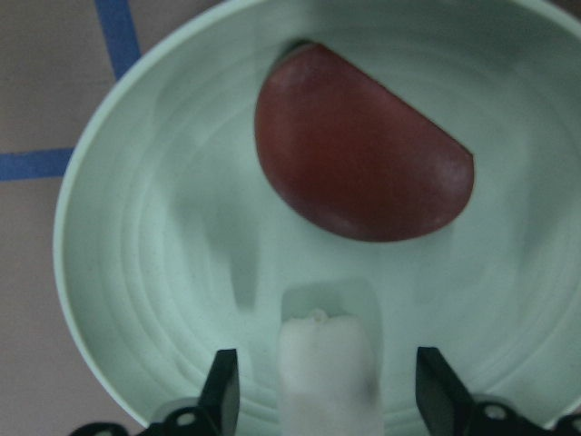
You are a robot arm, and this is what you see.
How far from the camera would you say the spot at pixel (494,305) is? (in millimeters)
Roughly 169 millimeters.
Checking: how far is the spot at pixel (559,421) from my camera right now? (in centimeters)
Roughly 10.3 centimeters.
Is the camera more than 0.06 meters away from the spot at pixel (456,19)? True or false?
True.
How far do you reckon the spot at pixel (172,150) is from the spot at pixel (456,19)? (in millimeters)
Roughly 92 millimeters.
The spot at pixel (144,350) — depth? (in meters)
Roughly 0.165 meters.
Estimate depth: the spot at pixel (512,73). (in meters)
Roughly 0.123 meters.
